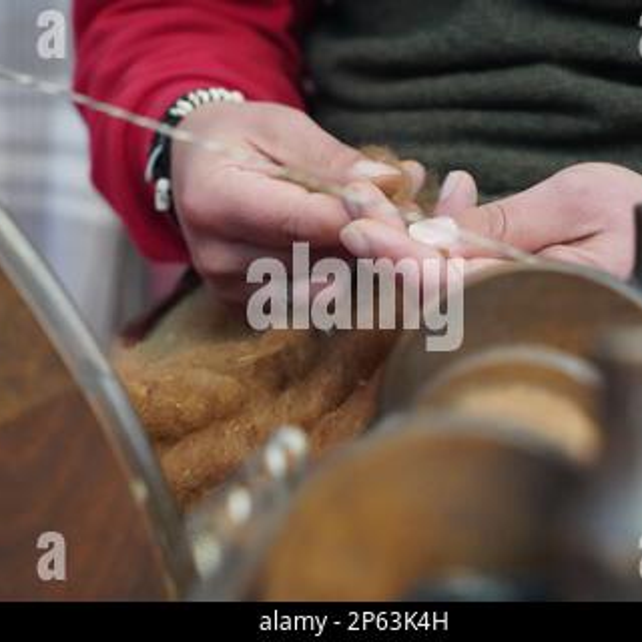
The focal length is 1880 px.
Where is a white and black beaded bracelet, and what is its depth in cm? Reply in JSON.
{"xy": [163, 143], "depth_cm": 82.2}
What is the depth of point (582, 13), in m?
0.800
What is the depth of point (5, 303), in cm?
54.0
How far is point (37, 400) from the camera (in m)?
0.538
